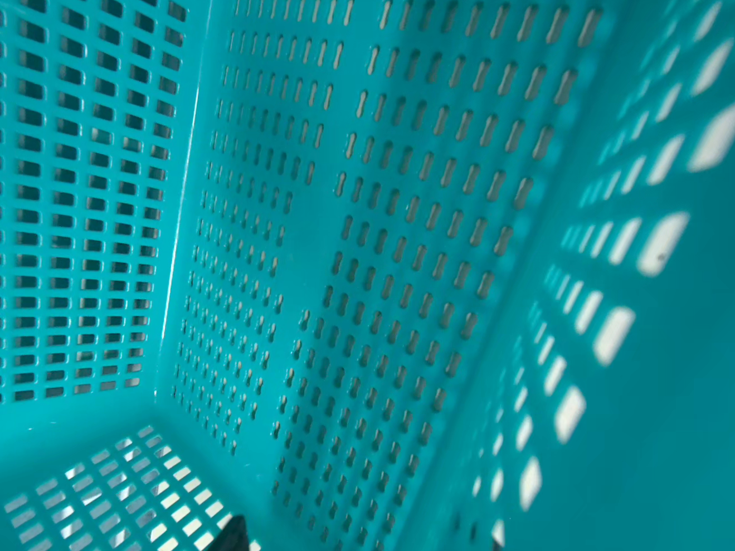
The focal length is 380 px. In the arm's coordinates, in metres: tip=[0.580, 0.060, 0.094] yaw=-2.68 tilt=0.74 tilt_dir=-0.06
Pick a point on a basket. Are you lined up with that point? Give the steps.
Basket: at (398, 262)
Where the gripper would land if lowered straight down: (433, 446)
Offset right in the picture ≈ -0.014 m
Offset up in the picture ≈ 0.063 m
Picture right, in the arm's axes = (cos(yaw), sin(yaw)) = (cos(-2.68), sin(-2.68)) = (-0.895, -0.445)
Picture up, in the arm's axes = (-sin(yaw), cos(yaw)) = (0.445, -0.895)
Move = offset right · picture right + offset up · picture up = -0.014 · (-0.895, -0.445) + 0.063 · (0.445, -0.895) = (0.041, -0.050) m
New position = tip + move = (0.580, 0.060) + (0.041, -0.050) = (0.621, 0.010) m
Length of the move = √(0.041² + (-0.050)²) = 0.065 m
Lined up (within 0.02 m)? 0.065 ≥ 0.02, so no
